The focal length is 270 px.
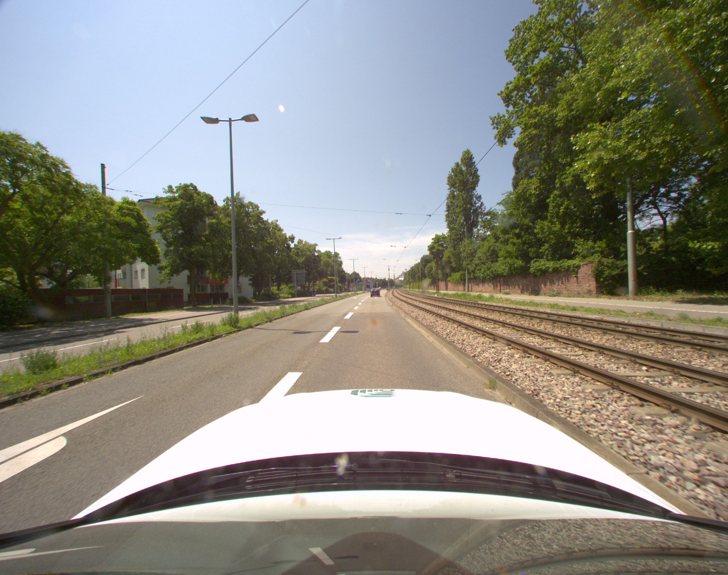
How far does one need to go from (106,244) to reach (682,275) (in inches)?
1370

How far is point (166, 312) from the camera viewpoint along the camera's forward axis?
2343cm

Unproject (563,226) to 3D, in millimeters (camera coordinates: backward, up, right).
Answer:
(-22503, 4863, 16083)

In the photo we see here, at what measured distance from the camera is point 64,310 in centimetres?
1853

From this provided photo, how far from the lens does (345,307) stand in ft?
77.6

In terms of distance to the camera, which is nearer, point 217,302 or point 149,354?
point 149,354

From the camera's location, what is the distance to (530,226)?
80.4ft

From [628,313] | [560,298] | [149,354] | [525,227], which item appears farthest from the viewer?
[525,227]

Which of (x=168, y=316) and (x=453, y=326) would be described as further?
(x=168, y=316)

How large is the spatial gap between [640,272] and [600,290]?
7.53ft

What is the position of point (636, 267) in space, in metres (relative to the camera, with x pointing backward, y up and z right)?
(-16.54, 1.11, 16.25)

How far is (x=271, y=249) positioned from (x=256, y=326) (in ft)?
89.9

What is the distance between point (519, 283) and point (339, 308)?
60.6 ft

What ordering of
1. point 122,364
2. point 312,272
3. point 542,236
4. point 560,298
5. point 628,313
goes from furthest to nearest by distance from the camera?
1. point 312,272
2. point 542,236
3. point 560,298
4. point 628,313
5. point 122,364

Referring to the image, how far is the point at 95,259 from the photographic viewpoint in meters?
16.5

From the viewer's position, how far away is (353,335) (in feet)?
29.7

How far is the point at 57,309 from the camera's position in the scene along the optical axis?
18.5 meters

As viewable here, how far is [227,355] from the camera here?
21.5ft

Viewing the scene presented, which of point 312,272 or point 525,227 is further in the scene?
point 312,272

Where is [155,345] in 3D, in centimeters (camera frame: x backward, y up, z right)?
(-663, -143, -520)

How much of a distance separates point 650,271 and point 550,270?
582 cm

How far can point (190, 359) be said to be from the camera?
632 centimetres

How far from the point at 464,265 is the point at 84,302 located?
4189cm
